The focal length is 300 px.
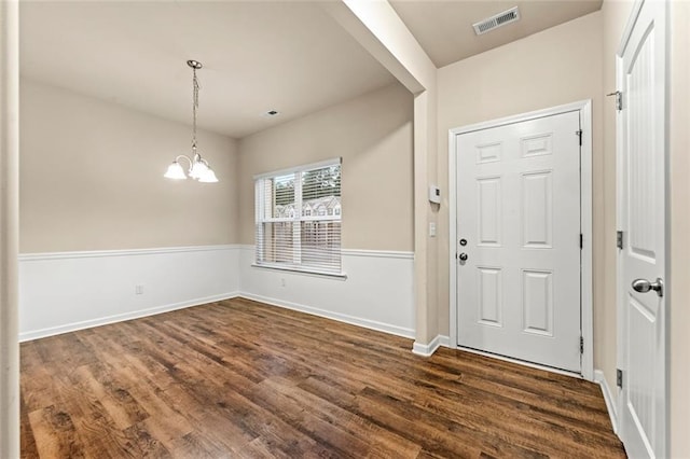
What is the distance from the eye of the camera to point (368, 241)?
3543 mm

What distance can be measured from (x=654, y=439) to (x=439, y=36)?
2.83 metres

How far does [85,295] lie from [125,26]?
3029 millimetres

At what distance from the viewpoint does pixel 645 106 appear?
4.26 feet

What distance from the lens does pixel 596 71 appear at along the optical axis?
2232mm

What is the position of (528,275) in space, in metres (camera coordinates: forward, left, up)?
(2.50, -1.54, -0.39)

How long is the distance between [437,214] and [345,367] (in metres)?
1.65

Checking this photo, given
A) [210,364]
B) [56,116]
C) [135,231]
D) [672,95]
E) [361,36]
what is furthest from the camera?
[135,231]

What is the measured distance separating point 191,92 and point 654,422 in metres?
4.53

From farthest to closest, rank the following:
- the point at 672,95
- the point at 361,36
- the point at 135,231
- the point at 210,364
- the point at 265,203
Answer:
the point at 265,203 → the point at 135,231 → the point at 210,364 → the point at 361,36 → the point at 672,95

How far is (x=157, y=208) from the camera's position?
13.9ft

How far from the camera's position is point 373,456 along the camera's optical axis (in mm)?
1536

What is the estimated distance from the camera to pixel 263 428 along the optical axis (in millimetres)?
1768

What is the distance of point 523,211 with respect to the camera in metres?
2.51

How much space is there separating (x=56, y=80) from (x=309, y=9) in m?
3.06

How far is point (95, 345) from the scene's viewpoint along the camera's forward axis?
10.0 feet

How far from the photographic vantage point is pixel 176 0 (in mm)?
2150

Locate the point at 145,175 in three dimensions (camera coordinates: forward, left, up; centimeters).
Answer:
(412, 277, 75)

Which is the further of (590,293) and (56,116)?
(56,116)

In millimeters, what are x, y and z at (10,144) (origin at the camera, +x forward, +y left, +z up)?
(641, 721, 182)

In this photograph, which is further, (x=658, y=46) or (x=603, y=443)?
(x=603, y=443)

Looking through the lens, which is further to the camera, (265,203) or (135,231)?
(265,203)

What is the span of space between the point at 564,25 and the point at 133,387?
14.2 feet
